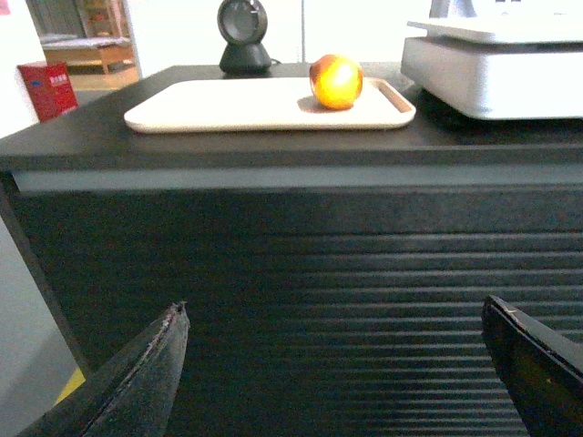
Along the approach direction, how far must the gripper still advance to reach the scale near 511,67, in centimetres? 25.5 centimetres.
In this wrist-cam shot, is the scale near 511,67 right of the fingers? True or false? True.
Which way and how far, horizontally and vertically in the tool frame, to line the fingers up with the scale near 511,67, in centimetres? Right 16.9 centimetres / up 3.0 centimetres.
